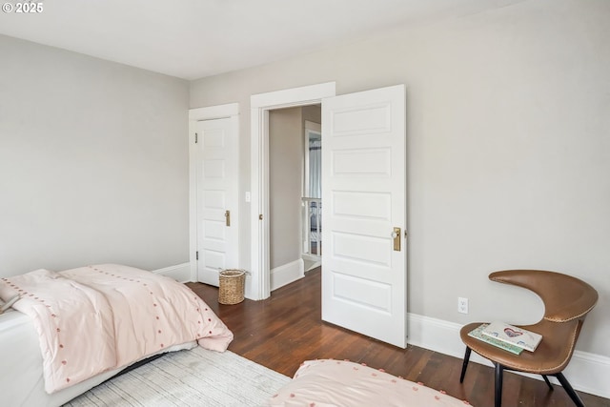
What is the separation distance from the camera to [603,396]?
2068mm

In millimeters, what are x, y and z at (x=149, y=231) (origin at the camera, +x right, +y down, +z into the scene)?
(-1830, 325, 3930)

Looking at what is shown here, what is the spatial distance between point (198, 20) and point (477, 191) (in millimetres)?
2444

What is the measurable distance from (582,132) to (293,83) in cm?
237

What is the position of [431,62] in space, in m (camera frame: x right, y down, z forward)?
(0.98, -1.10, 2.60)

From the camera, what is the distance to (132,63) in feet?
11.7

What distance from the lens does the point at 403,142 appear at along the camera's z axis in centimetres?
260

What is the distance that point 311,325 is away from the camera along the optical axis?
3129mm

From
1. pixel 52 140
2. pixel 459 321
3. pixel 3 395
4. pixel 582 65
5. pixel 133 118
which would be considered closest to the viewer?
pixel 3 395

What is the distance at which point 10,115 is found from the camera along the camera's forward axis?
2.88m

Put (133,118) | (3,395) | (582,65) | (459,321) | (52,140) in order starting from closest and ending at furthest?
(3,395) < (582,65) < (459,321) < (52,140) < (133,118)

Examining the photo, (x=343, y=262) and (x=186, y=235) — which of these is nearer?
(x=343, y=262)

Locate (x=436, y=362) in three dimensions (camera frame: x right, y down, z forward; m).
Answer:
(0.97, 1.18, 2.48)

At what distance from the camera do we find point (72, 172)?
327 cm

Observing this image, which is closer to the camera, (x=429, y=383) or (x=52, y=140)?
(x=429, y=383)

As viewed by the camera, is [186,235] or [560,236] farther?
[186,235]

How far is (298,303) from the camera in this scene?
3674 mm

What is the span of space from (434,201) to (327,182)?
0.94 m

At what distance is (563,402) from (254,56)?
3.61 m

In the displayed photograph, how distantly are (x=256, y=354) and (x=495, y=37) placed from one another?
291 cm

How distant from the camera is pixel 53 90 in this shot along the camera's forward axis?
123 inches

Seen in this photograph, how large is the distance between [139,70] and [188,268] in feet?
8.00

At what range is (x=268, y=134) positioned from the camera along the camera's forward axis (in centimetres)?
376
